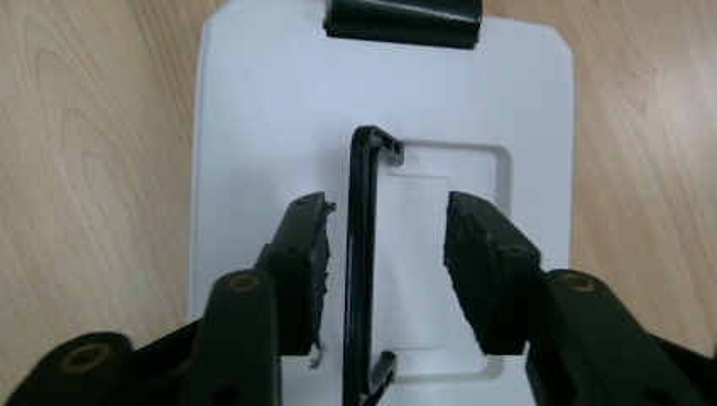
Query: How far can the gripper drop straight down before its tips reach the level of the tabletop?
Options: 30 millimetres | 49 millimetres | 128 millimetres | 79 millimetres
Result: 79 millimetres
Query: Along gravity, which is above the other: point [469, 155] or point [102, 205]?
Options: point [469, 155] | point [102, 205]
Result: point [469, 155]
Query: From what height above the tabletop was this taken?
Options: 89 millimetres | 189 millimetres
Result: 189 millimetres
